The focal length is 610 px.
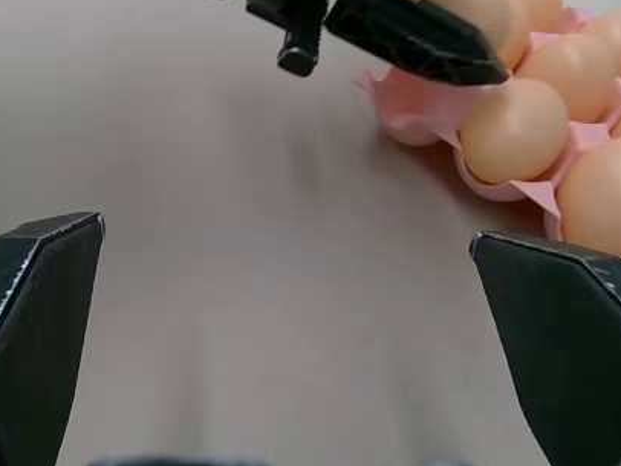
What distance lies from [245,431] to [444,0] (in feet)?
0.571

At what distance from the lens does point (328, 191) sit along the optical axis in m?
0.270

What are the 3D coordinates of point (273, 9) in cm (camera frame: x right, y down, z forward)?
(-1.4, -8.2, 21.7)

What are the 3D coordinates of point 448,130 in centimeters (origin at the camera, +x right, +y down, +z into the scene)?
(5.8, -4.4, 26.3)

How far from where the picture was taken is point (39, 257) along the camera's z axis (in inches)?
2.76

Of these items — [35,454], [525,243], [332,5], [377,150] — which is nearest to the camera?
[35,454]

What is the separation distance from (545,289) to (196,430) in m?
0.144

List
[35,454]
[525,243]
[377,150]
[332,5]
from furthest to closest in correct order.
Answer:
[377,150], [332,5], [525,243], [35,454]

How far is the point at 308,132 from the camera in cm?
28.7

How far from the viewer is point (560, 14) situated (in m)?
0.323

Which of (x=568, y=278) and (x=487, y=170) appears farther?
(x=487, y=170)

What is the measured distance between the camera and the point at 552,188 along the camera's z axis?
0.260 m

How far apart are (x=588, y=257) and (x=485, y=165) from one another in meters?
0.181

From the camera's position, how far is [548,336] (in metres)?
0.086

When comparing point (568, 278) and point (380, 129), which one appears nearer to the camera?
point (568, 278)

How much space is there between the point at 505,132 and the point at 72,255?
0.208 meters

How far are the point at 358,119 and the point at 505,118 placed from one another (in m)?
0.072

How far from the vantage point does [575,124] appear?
269 millimetres

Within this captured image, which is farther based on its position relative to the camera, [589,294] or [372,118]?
[372,118]

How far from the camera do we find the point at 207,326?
0.725ft

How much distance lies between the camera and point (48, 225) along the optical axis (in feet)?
0.269

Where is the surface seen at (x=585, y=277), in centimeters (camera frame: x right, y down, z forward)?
(3.3, 0.5, 7.8)
